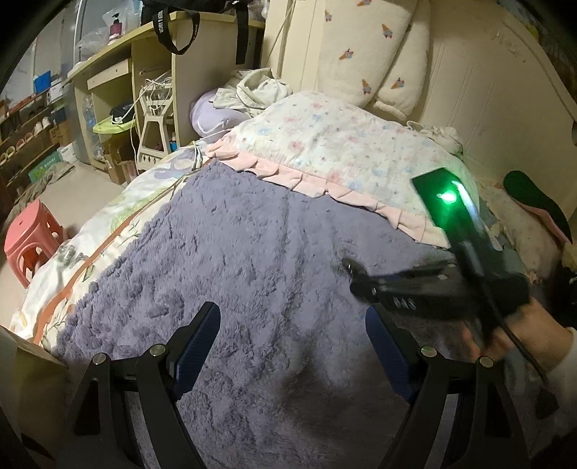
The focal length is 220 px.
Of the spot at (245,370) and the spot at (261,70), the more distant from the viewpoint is the spot at (261,70).
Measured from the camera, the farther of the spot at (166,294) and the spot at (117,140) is the spot at (117,140).
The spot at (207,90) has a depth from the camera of 50.3 centimeters.
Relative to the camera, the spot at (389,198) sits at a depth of 36.2 centimeters.
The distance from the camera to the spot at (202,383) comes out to 16.9 centimeters.
